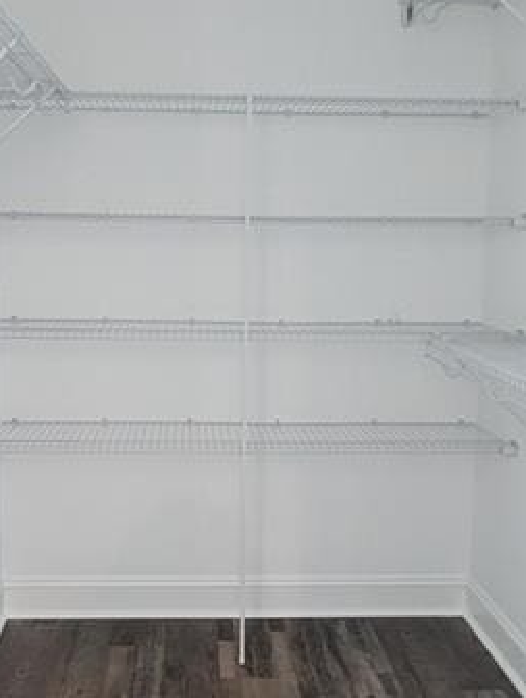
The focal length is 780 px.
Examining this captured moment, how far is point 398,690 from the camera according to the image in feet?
8.09

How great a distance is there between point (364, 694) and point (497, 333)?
1217 millimetres

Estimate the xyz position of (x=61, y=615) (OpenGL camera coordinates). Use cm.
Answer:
(-73, -96, -280)

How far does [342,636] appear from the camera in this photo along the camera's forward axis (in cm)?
277

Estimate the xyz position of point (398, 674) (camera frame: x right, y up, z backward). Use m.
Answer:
(0.42, -1.03, -2.56)

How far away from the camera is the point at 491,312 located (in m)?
2.73

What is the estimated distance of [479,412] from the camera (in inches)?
111

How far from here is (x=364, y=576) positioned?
2.89 metres

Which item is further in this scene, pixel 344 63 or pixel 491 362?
pixel 344 63

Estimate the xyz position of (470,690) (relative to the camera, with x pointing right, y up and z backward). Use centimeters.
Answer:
(63, -105, -249)

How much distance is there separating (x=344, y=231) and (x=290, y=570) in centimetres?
123

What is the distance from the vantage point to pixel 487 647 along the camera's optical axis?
2734 millimetres

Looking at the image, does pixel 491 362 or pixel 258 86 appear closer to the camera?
pixel 491 362

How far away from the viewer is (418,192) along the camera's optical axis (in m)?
2.72

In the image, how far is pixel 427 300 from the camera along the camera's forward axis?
2776 millimetres

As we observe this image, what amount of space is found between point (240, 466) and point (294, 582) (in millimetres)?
484

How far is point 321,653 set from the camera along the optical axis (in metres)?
2.65

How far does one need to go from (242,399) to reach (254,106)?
994 mm

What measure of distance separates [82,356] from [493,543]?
5.09 feet

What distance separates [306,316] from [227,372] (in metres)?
0.34
